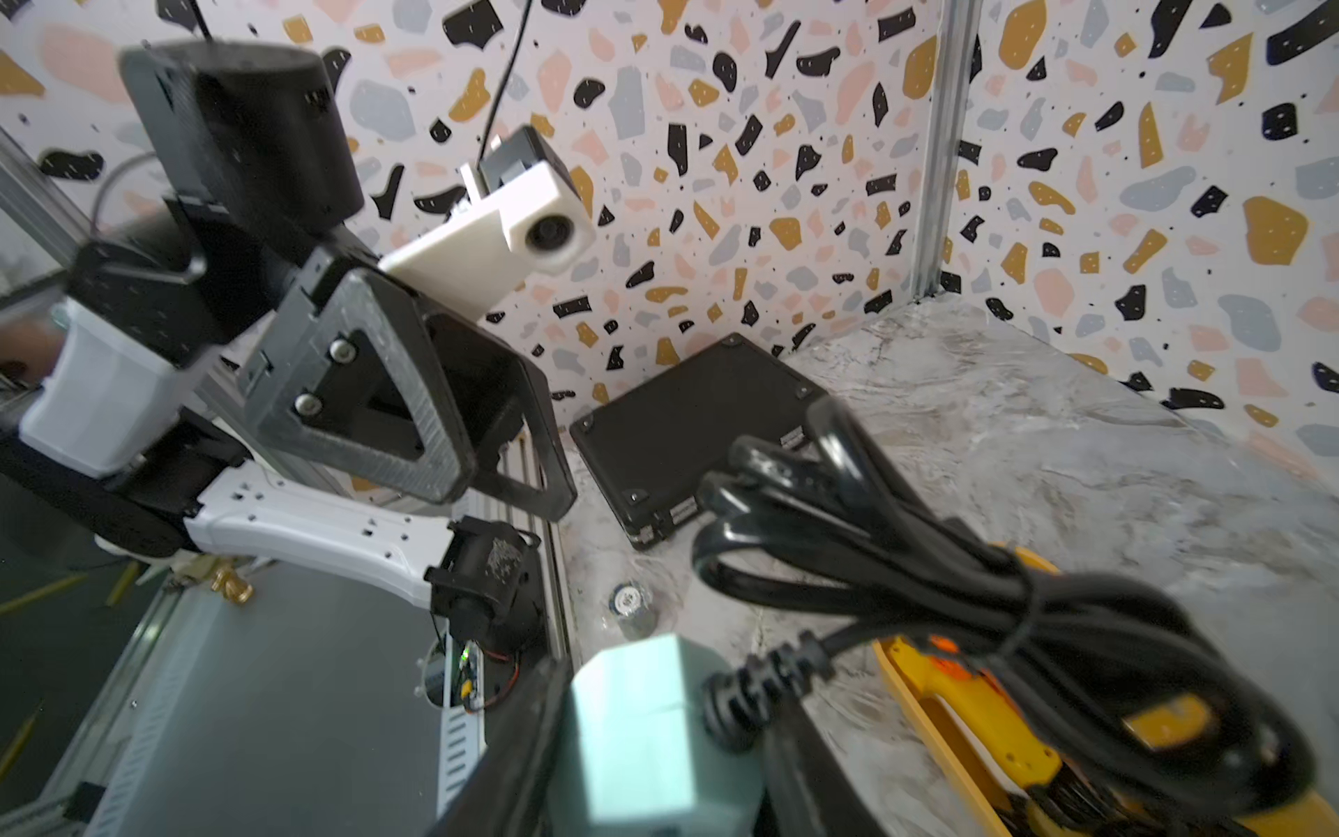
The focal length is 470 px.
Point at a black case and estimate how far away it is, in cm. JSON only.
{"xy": [657, 437], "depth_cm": 59.3}
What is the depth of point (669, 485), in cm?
53.4
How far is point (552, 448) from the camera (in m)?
0.208
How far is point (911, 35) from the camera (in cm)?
61.4
